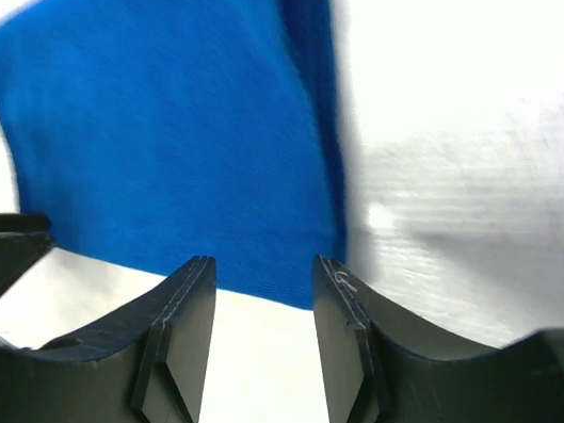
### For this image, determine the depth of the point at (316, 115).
7.0 in.

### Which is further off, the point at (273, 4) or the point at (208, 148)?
The point at (208, 148).

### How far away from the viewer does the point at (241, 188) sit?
8.4 in.

